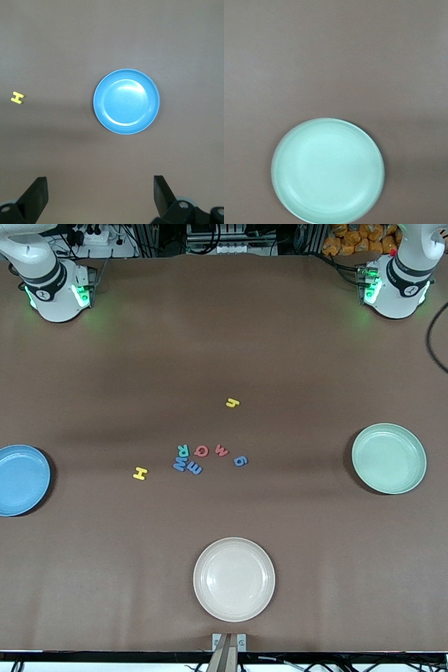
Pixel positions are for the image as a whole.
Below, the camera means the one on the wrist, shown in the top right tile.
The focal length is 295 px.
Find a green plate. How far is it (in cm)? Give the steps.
Pixel: (327, 171)
Endpoints: (270, 172), (384, 172)
Span in the image = 384 - 270 = 114 px
True span: about 20.5 cm
Distance from the camera = focal length * true span / span in the image = 295 * 20.5 / 114 = 53.0 cm
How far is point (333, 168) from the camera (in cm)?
55.2
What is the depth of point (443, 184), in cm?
56.4
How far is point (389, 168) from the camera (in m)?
0.558
